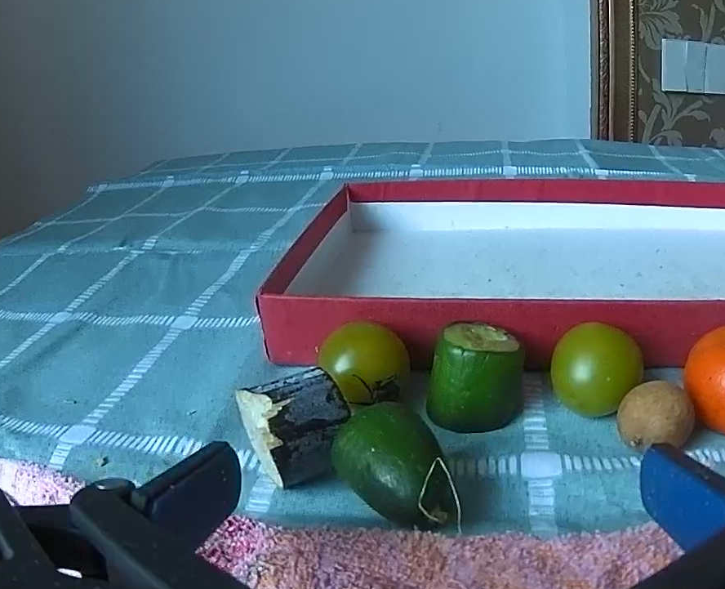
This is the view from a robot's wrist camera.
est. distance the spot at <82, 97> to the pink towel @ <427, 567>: 96.2 centimetres
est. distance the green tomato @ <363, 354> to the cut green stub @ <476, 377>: 4.1 centimetres
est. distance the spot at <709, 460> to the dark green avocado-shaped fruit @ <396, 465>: 10.6 centimetres
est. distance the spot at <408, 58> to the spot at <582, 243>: 61.8 centimetres
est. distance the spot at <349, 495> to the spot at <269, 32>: 83.0 centimetres
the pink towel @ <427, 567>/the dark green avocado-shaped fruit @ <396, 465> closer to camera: The pink towel
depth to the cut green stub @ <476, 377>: 20.4 centimetres
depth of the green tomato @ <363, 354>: 21.8 centimetres
